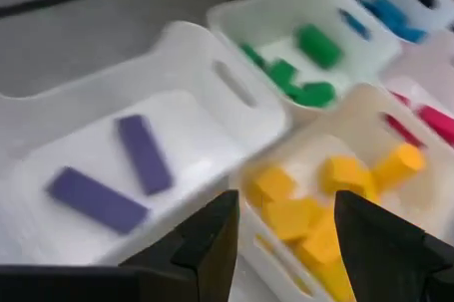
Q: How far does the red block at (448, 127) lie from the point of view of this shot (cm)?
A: 39.2 centimetres
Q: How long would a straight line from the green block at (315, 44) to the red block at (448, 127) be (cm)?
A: 19.3 centimetres
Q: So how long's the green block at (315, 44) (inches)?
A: 2.6 inches
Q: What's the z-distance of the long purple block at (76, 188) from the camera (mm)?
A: 260 millimetres
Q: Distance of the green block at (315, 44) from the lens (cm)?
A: 42.0 centimetres
